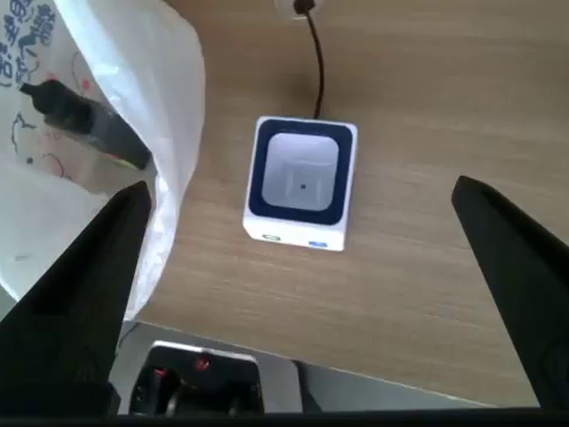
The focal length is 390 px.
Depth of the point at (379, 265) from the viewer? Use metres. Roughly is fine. 0.38 m.
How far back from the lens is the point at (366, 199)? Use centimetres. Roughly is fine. 40 cm.
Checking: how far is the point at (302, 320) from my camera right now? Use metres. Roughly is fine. 0.38 m.
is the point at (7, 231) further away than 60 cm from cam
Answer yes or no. No.
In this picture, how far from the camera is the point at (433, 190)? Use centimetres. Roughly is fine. 39 cm.
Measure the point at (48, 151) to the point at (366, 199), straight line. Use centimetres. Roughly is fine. 34 cm.
